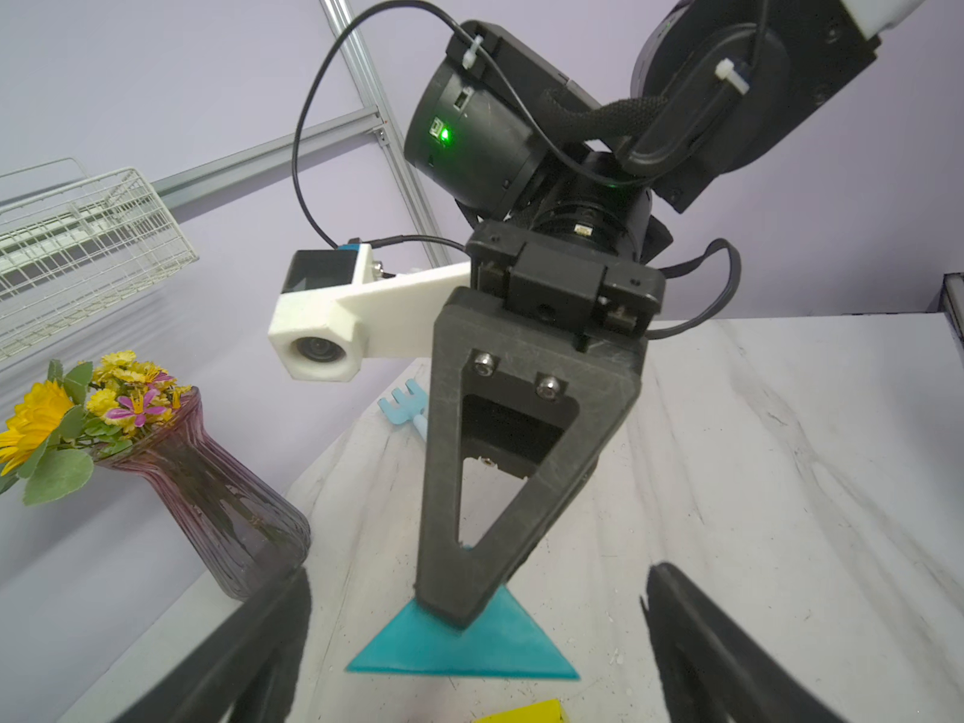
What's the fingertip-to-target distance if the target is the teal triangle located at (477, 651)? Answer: 2.1 cm
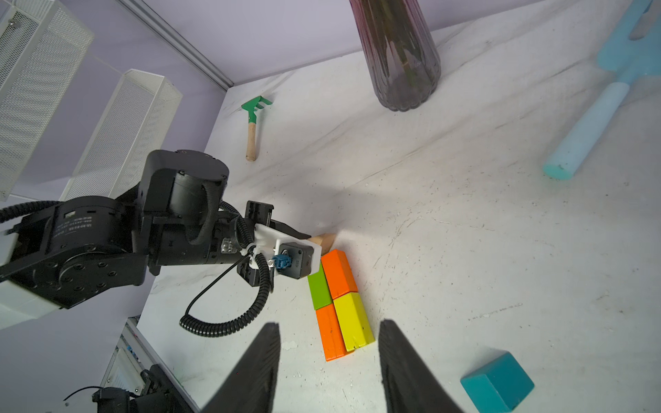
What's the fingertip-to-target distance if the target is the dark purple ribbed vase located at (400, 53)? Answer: 32.7 cm
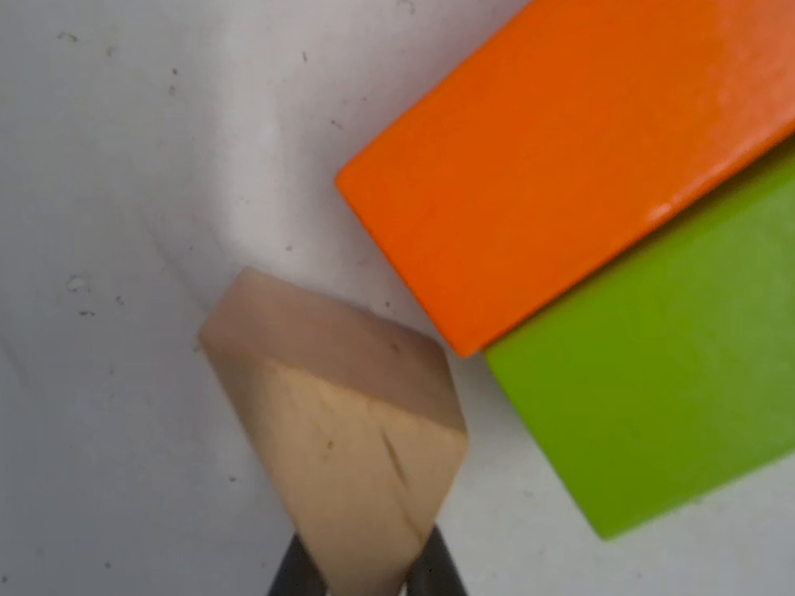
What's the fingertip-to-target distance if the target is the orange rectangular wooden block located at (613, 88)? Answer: 8.0 cm
